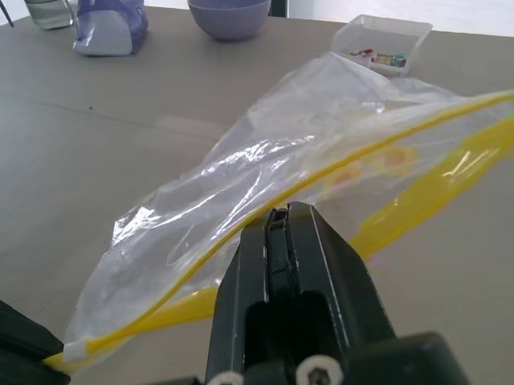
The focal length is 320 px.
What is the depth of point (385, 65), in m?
0.423
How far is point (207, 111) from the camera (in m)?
0.376
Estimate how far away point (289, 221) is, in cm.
7.8
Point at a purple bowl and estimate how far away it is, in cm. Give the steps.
Position in the image: (223, 19)
Edges: (194, 20), (266, 20)
Apparent size = 266 − 194 = 72 px
Physical size ≈ 11.3 cm
Distance = focal length × physical size / apparent size = 320 × 11.3 / 72 = 50.2 cm
